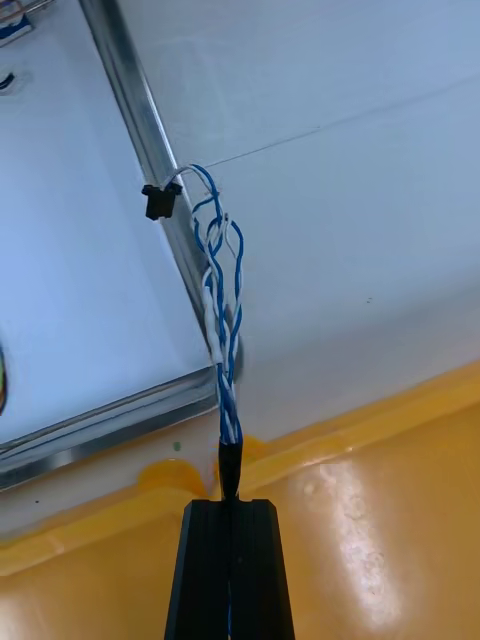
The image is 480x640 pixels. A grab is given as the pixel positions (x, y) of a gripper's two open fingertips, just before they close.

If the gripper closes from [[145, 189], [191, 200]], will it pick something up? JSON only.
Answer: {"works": true}

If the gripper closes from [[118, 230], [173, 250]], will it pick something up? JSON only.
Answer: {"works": false, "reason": "misses"}

